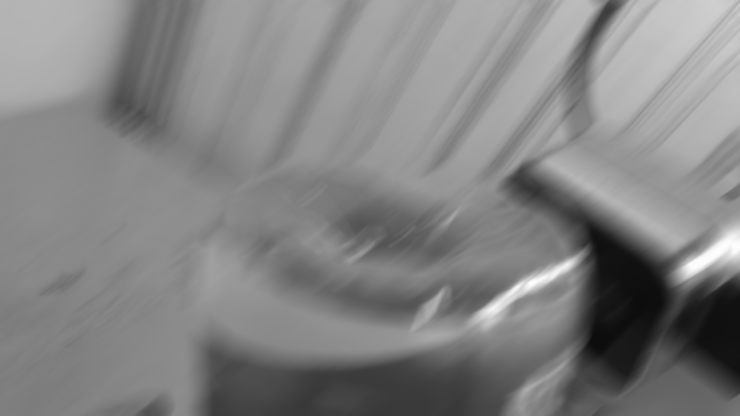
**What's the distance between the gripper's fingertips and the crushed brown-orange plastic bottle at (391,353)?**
4.2 cm

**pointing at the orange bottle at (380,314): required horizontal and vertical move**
right: 0.4 cm, up: 3.8 cm

